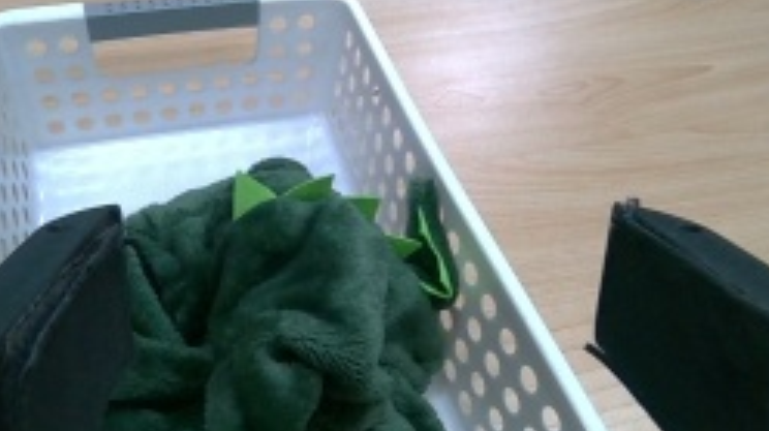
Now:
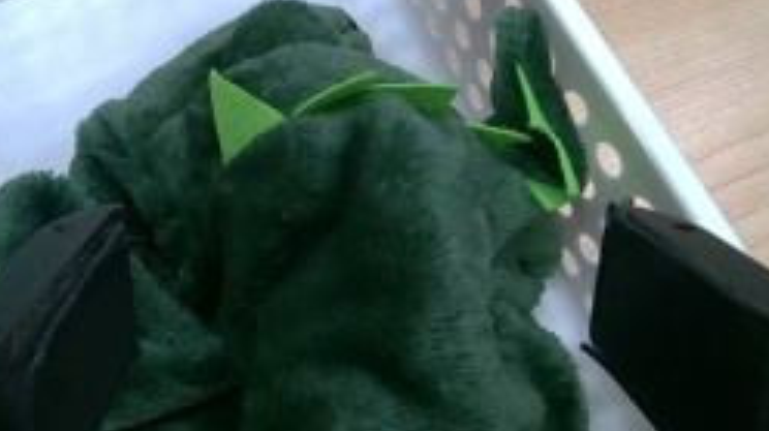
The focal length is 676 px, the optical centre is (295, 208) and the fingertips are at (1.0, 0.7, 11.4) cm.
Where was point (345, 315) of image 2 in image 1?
[295, 286]
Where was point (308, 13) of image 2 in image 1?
[297, 163]
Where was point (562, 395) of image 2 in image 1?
out of view
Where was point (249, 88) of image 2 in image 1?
[260, 181]
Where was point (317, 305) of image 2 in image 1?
[279, 286]
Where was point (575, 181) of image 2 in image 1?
[450, 288]
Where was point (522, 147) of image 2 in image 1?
[418, 262]
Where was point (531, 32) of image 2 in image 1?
[428, 188]
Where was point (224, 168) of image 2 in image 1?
[234, 221]
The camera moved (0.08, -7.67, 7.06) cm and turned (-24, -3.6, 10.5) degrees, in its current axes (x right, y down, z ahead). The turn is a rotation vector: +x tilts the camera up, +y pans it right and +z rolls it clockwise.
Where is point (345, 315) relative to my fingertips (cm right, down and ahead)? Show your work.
In image 1: (295, 286)
Lens distortion: small
With the camera's turn undone = (295, 286) rotated by (24, 3.6, -10.5) degrees = (327, -8)
Parallax in y = -8 - 315 = -323 px
Pixels from centre = -8 - 208 = -216 px
Depth = (focal length * move down - pixels from centre * move ahead) / parallax = (676 * (-7.67) - (-216) * 7.06) / (-323) = (-5184.92 - (-1524.96)) / (-323) = -3659.96 / (-323) = 11.3 cm
Right of the camera = (x - centre x) * depth / focal length = (345 - 295) * 11.3 / 676 = 0.8 cm
Down from the camera = (y - centre y) * depth / focal length = (315 - 208) * 11.3 / 676 = 1.8 cm
Offset = (right, down, depth) - fingertips = (0.8, 1.8, 11.3) - (1.0, 0.7, 11.4) = (-0.2, 1.1, -0.1) cm
Between the fingers? yes
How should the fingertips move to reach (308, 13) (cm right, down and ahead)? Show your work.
In image 1: (297, 163)
Lens distortion: small
With the camera's turn undone = (297, 163) rotated by (24, 3.6, -10.5) degrees = (305, -151)
Parallax in y = -151 - 13 = -164 px
Pixels from centre = -151 - 208 = -359 px
Depth = (focal length * move down - pixels from centre * move ahead) / parallax = (676 * (-7.67) - (-359) * 7.06) / (-164) = (-5184.92 - (-2534.54)) / (-164) = -2650.38 / (-164) = 16.2 cm
Right of the camera = (x - centre x) * depth / focal length = (308 - 295) * 16.2 / 676 = 0.3 cm
Down from the camera = (y - centre y) * depth / focal length = (13 - 208) * 16.2 / 676 = -4.7 cm
Offset = (right, down, depth) - fingertips = (0.3, -4.7, 16.2) - (1.0, 0.7, 11.4) = (-0.7, -5.4, 4.8) cm
Between the fingers? no
